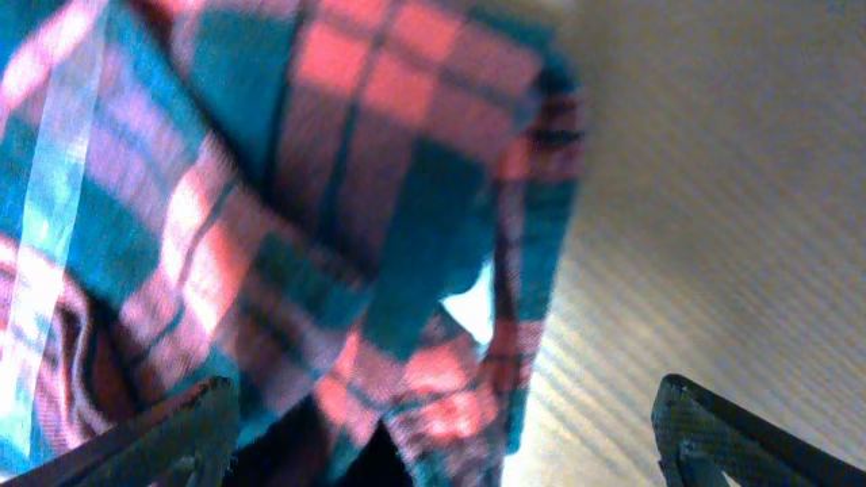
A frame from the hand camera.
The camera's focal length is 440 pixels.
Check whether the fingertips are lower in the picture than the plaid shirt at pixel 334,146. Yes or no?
Yes.
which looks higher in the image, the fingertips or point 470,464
The fingertips.
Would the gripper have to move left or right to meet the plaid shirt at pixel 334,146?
left
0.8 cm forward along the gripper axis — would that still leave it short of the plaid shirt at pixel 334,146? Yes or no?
Yes.
